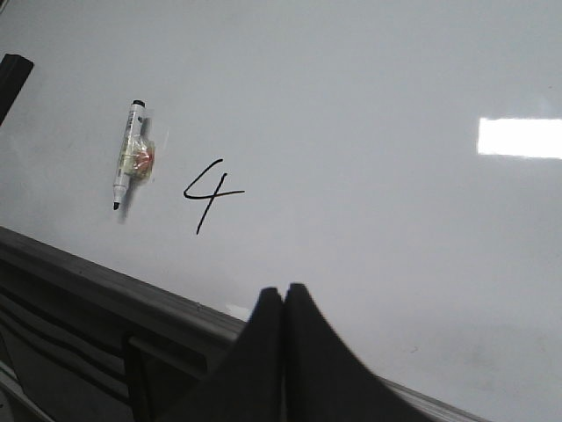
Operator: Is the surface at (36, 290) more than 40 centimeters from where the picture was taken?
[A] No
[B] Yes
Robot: B
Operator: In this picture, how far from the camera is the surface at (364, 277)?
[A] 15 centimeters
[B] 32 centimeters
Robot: B
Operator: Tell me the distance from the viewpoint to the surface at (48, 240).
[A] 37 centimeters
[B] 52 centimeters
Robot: B
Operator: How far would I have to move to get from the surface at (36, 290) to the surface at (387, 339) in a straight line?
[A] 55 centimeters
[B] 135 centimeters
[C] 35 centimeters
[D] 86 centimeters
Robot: A
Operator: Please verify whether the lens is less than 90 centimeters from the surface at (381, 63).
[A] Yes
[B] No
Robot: A
